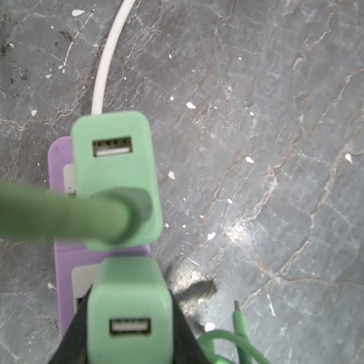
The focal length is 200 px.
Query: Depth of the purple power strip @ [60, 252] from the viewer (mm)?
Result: 91 mm
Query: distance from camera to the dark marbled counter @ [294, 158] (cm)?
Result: 17.7 cm
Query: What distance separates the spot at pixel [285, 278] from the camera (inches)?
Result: 6.5 in
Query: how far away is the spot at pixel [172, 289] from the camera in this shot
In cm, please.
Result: 13.8 cm
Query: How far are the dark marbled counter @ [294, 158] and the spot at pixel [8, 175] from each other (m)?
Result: 0.204 m
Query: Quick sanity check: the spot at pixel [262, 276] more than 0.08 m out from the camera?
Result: yep
